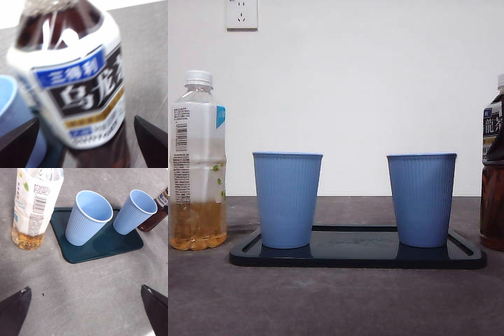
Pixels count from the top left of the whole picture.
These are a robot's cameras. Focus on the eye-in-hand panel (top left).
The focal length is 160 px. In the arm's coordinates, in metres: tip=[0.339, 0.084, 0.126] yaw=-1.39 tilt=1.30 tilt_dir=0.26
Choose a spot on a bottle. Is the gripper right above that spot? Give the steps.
Bottle: pixel (76, 80)
Where the gripper would land: (87, 121)
Error right in the image ≈ 0.010 m, after correcting for the viewing angle (in raw pixels, the point is left of the landing spot)
Error up in the image ≈ -0.021 m, after correcting for the viewing angle (in raw pixels, the point is above the landing spot)
Image right, in the arm's axes = (cos(yaw), sin(yaw)) = (cos(-1.39), sin(-1.39)) = (0.180, -0.984)
Image up, in the arm's axes = (-sin(yaw), cos(yaw)) = (0.984, 0.180)
Move = error right * image right + error up * image up = 0.010 * (0.180, -0.984) + (-0.021) * (0.984, 0.180) = (-0.019, -0.014) m
New position = tip + move = (0.339, 0.084) + (-0.019, -0.014) = (0.320, 0.070) m
Distance to move = sqrt((-0.019)^2 + (-0.014)^2) = 0.024 m
Lined up (within 0.02 m)? 0.024 >= 0.02, so no
